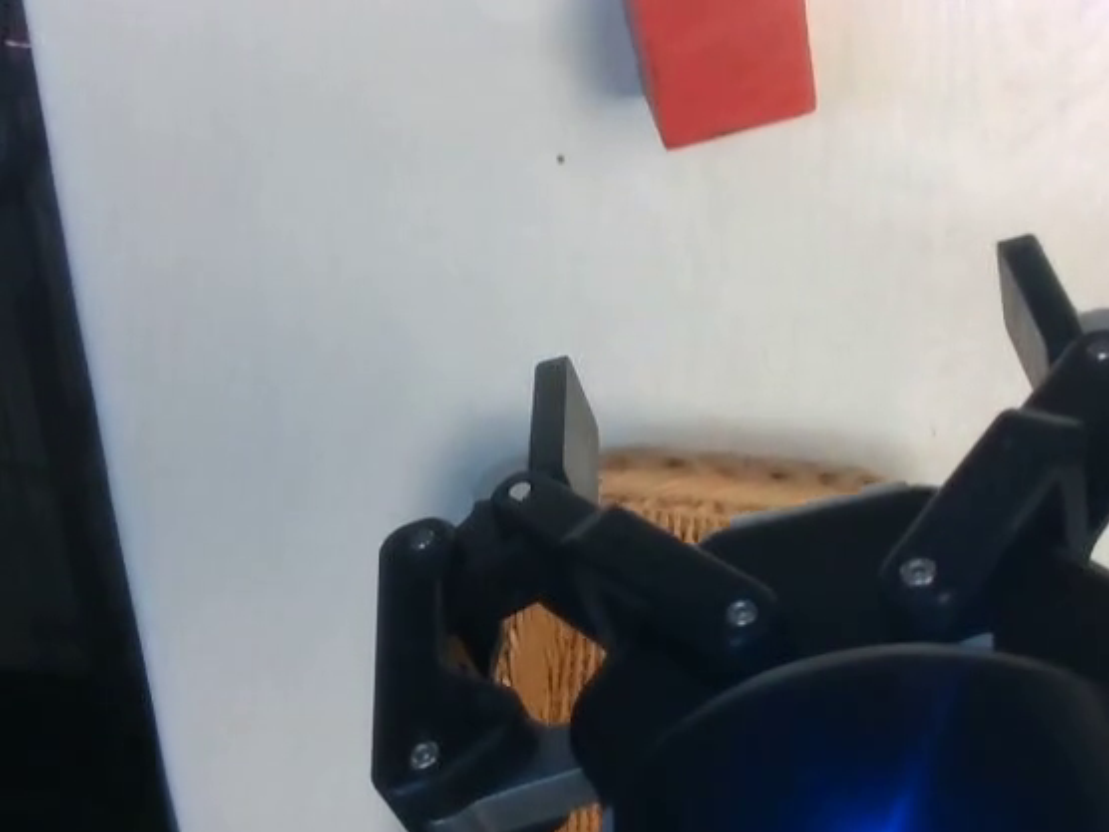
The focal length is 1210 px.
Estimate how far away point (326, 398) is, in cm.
47.0
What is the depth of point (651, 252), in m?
0.446
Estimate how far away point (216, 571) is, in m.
0.513
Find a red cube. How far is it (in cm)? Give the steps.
Pixel: (725, 60)
Opposite edges: (643, 75), (809, 51)
Size in the image = √((809 - 643)² + (75 - 51)²) = 168 px
Real size ≈ 4.9 cm
Distance = focal length · real size / size in the image = 1210 · 4.9 / 168 = 35.3 cm
